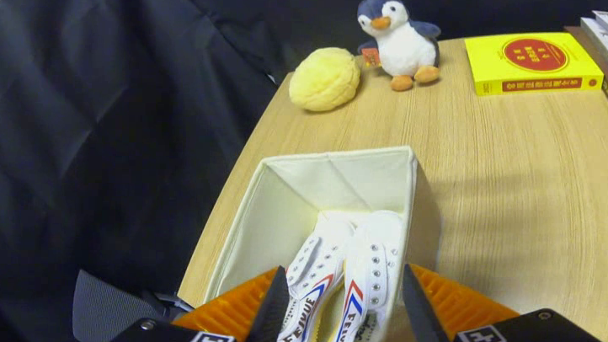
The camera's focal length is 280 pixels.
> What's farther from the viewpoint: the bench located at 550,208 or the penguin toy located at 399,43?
The penguin toy.
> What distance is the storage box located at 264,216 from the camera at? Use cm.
Roughly 33.2 centimetres.
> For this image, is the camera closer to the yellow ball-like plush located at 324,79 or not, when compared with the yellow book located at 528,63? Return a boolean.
False
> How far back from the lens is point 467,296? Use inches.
Roughly 3.8 inches.
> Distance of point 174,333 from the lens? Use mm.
Roughly 73 millimetres.
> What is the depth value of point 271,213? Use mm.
Roughly 343 millimetres.
